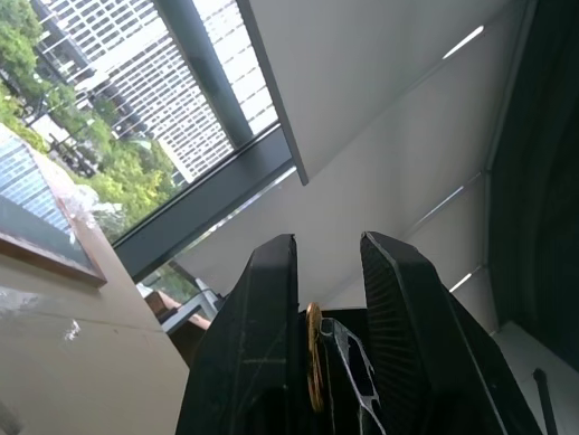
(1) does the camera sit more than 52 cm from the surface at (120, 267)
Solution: yes
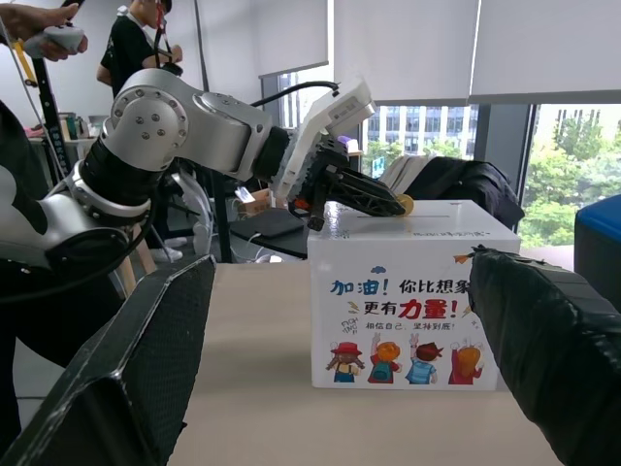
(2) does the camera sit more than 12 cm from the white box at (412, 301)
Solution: yes
